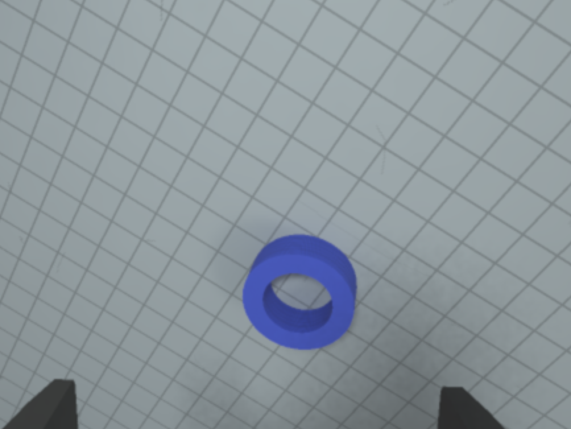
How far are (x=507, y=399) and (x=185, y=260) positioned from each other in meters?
0.17

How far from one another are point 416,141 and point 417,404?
0.14m

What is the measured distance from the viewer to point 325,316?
0.29 metres

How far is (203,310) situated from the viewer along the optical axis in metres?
0.31

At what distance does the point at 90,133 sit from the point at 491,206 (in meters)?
0.18

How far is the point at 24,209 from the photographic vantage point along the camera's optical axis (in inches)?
12.06

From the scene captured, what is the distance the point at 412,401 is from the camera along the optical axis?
1.038ft

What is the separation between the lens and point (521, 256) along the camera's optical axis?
0.27m

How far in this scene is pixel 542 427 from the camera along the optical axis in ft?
1.01

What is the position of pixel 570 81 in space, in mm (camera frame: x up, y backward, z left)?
(50, -238, -107)

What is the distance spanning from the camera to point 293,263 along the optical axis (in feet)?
0.89

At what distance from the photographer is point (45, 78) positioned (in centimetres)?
27.3

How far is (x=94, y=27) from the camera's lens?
25.9 centimetres

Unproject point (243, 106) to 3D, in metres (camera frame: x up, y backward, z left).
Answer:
(0.047, -0.263, 0.018)

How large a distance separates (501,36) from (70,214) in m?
0.21

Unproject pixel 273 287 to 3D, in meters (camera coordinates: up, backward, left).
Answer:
(-0.035, -0.301, 0.006)
